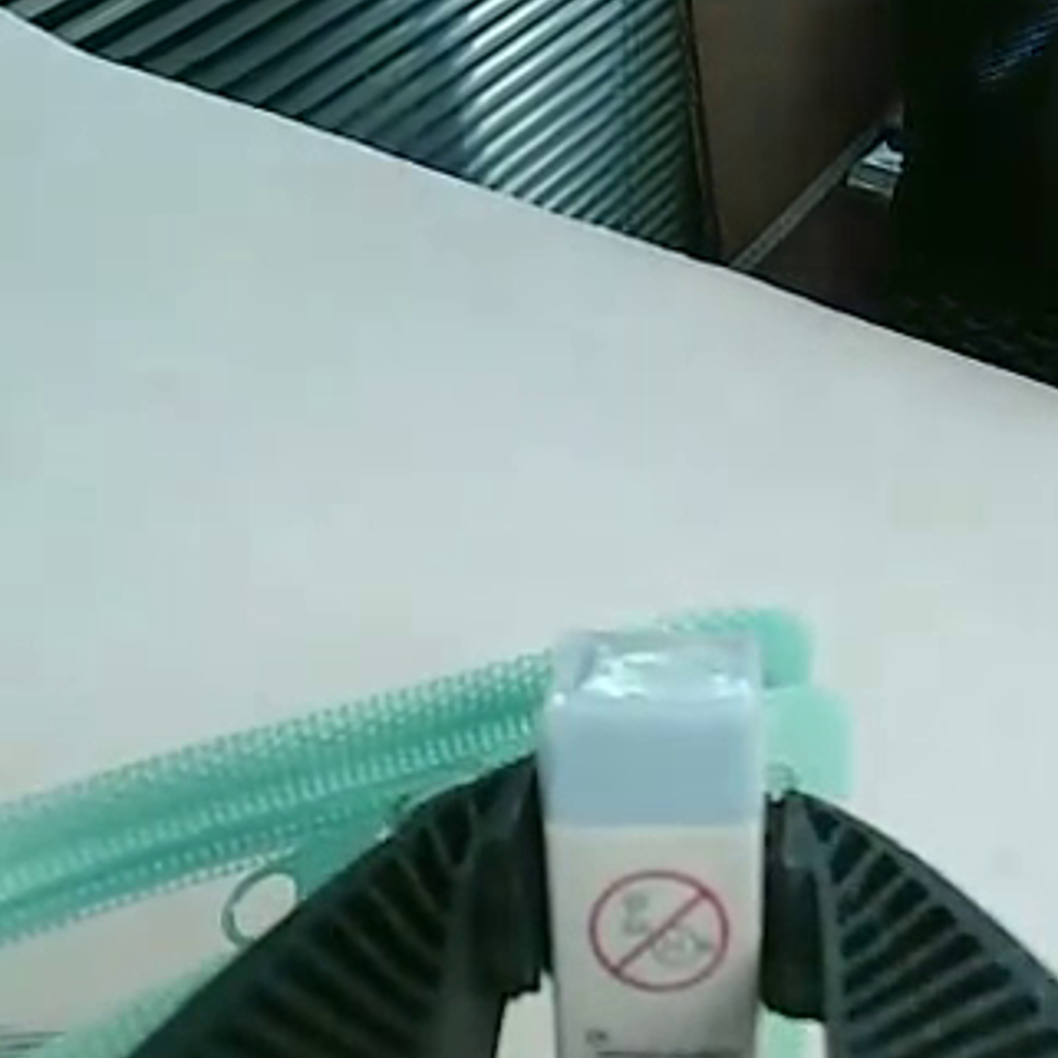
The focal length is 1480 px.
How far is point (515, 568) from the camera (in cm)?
45.4
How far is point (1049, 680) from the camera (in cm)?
42.6
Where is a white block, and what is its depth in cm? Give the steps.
Location: (660, 997)
Opposite edges: (555, 1001), (756, 1001)
Span in pixels = 756 - 555 = 201 px
Actual span ≈ 1.7 cm
Distance = focal length * actual span / span in pixels = 1480 * 1.7 / 201 = 12.5 cm
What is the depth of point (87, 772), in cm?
40.3
